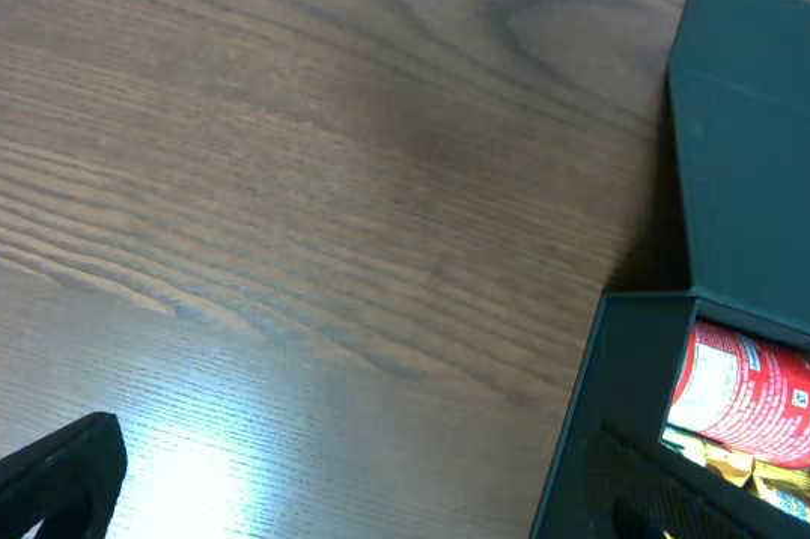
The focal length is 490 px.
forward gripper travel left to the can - 13.0 centimetres.
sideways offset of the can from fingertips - Right 21.2 centimetres.
